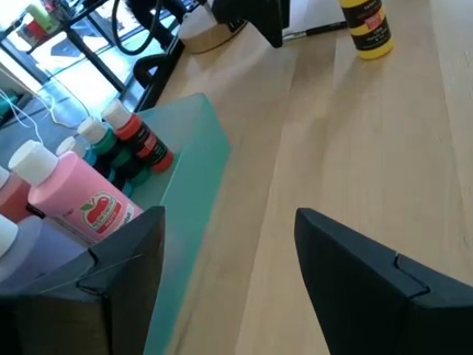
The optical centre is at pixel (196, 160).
### In the camera's frame, with x right, y down, z forward, what is the (x, y, z) position of the red paint bottle in millimetres?
[-70, -30, 407]

